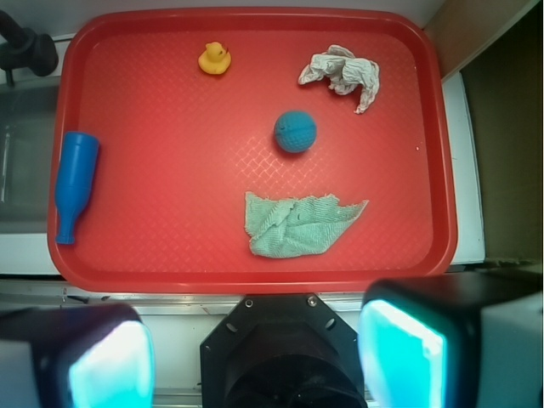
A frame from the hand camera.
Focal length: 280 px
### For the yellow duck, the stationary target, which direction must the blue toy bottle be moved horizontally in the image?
right

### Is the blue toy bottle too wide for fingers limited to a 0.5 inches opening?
yes

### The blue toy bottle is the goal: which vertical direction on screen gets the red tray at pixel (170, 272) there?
up

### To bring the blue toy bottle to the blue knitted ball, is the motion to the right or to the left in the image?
right

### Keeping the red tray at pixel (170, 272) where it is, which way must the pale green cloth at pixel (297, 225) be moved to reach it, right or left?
left

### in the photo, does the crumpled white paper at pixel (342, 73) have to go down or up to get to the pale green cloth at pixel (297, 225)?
down

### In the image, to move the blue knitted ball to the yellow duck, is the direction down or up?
up

